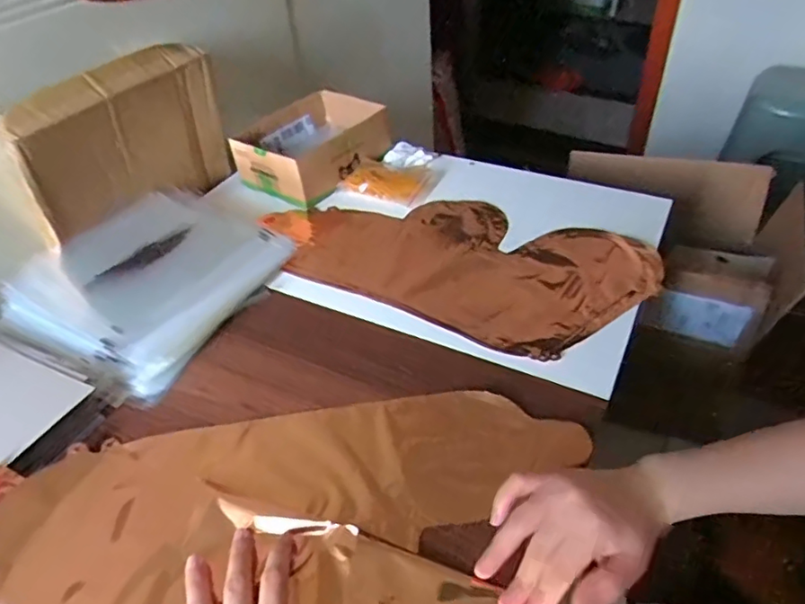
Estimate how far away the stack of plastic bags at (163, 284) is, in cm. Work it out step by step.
Edges: (0, 327), (294, 247)
True size ≈ 33.4 cm
Size in the image = √((294 - 0)² + (327 - 247)²) = 305 px
Focal length ≈ 560 px
Depth = focal length × true size / size in the image = 560 × 33.4 / 305 = 61.3 cm
